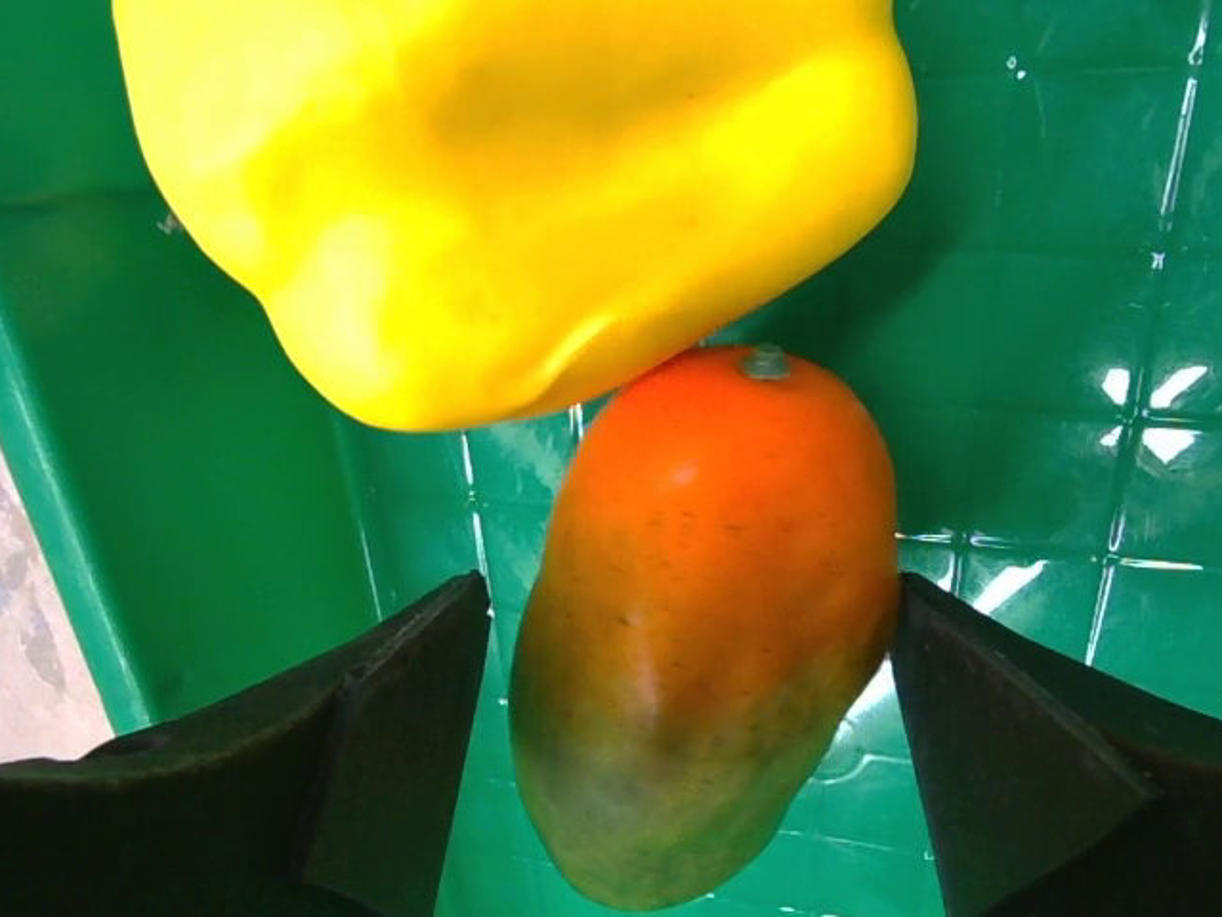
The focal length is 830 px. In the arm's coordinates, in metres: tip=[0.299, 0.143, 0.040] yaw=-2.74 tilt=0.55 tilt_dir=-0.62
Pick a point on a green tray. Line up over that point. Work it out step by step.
Green tray: pixel (1211, 383)
Where the gripper would land: (688, 616)
Gap right in the image ≈ 0.083 m
Gap up in the image ≈ 0.042 m
Image right, in the arm's axes = (cos(yaw), sin(yaw)) = (cos(-2.74), sin(-2.74)) = (-0.920, -0.391)
Image up, in the arm's axes = (-sin(yaw), cos(yaw)) = (0.391, -0.920)
Move = gap right × image right + gap up × image up = 0.083 × (-0.920, -0.391) + 0.042 × (0.391, -0.920) = (-0.060, -0.071) m
New position = tip + move = (0.299, 0.143) + (-0.060, -0.071) = (0.239, 0.072) m
Length of the move = √((-0.060)² + (-0.071)²) = 0.093 m
Lined up to begin with (within 0.02 m)? 0.093 ≥ 0.02, so no
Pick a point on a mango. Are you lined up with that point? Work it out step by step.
Mango: pixel (715, 726)
Where the gripper would land: (688, 616)
Gap right in the image ≈ 0.015 m
Gap up in the image ≈ 0.005 m (measured in the arm's xy plane; from this camera angle, the point appears below the landing spot)
Image right, in the arm's axes = (cos(yaw), sin(yaw)) = (cos(-2.74), sin(-2.74)) = (-0.920, -0.391)
Image up, in the arm's axes = (-sin(yaw), cos(yaw)) = (0.391, -0.920)
Move = gap right × image right + gap up × image up = 0.015 × (-0.920, -0.391) + 0.005 × (0.391, -0.920) = (-0.012, -0.010) m
New position = tip + move = (0.299, 0.143) + (-0.012, -0.010) = (0.287, 0.133) m
Length of the move = √((-0.012)² + (-0.010)²) = 0.016 m
Lined up (within 0.02 m)? 0.016 < 0.02, so yes
